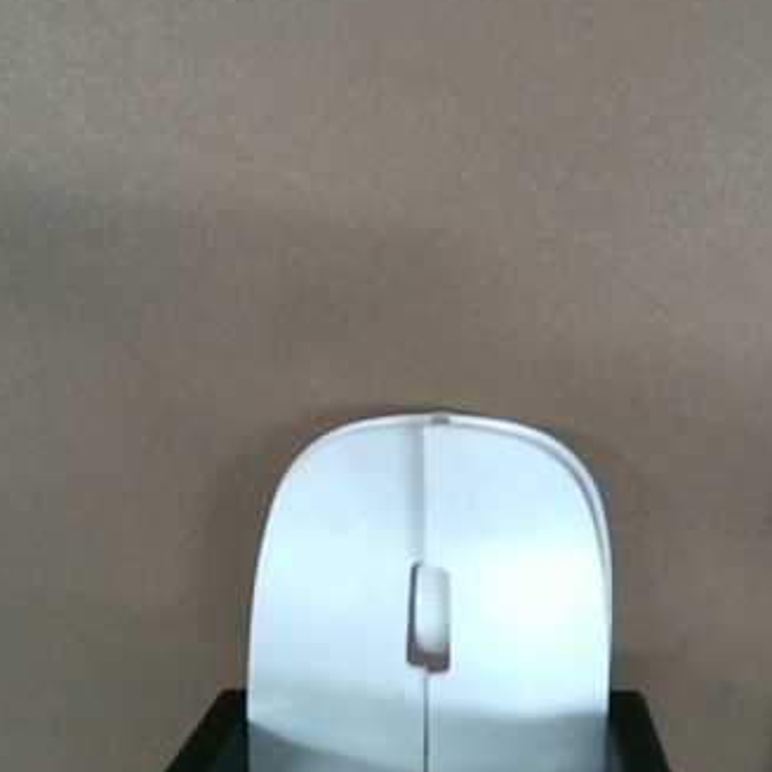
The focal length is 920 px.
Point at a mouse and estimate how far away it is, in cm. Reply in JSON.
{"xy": [429, 669], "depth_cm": 13.8}
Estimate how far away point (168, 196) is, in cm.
14.7
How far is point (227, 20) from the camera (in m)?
0.143
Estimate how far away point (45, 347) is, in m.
0.152
